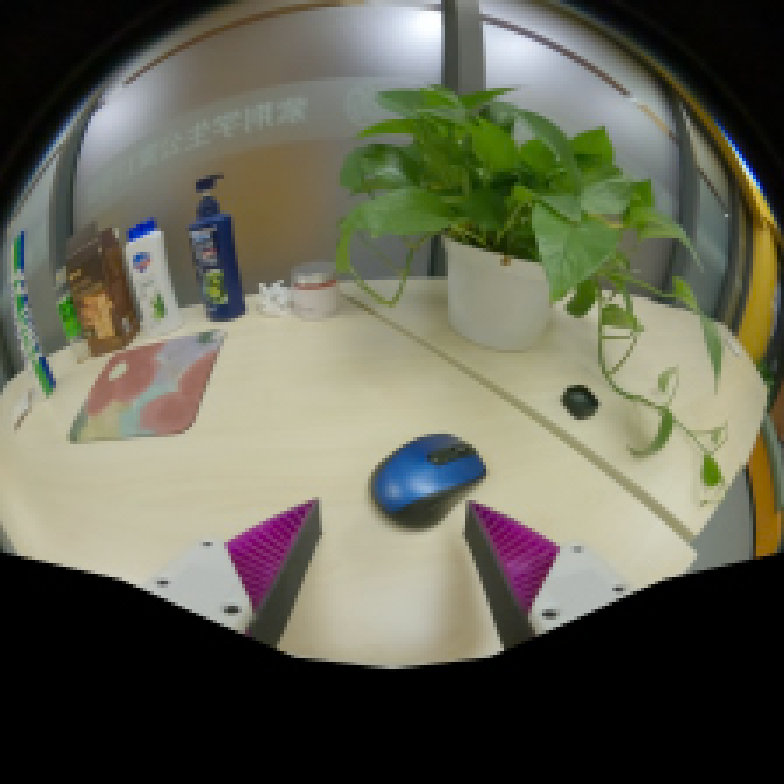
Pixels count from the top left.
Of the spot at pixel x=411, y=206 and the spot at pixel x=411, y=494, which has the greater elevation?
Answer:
spot at pixel x=411, y=206
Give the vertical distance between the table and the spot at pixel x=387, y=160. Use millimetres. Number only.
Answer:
224
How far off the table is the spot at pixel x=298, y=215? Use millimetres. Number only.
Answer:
124
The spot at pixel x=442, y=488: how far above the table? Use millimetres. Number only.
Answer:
32
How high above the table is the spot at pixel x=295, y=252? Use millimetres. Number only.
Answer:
44
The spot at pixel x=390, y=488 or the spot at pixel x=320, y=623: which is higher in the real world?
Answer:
spot at pixel x=390, y=488
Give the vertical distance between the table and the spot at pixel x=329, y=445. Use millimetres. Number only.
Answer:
0
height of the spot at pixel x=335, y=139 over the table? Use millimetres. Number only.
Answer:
285
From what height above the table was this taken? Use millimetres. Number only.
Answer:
211
